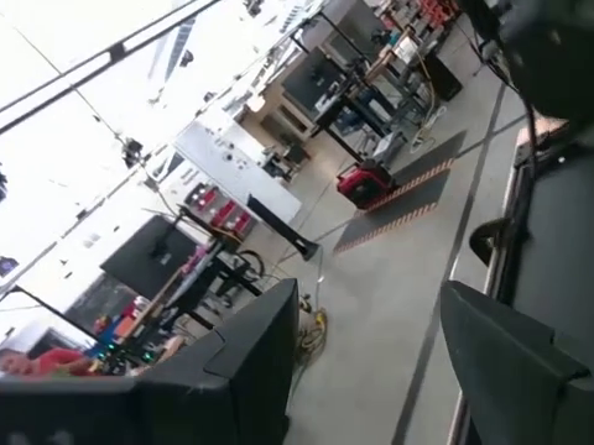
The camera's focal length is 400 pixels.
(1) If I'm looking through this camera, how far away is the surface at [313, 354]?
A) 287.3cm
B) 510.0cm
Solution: A) 287.3cm
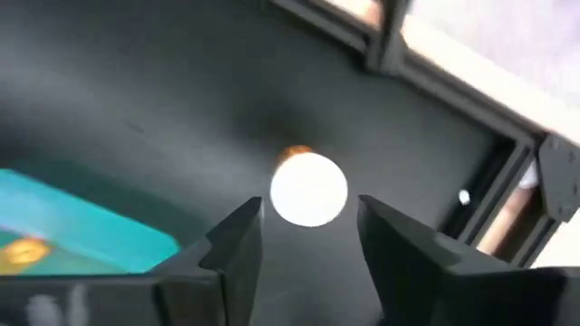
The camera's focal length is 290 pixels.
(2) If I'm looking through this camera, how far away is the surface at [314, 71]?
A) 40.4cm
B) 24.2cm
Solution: B) 24.2cm
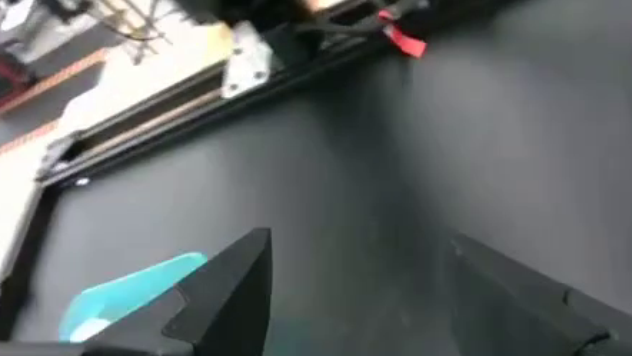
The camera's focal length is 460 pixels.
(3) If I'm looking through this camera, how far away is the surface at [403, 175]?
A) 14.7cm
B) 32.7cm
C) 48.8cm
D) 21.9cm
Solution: B) 32.7cm
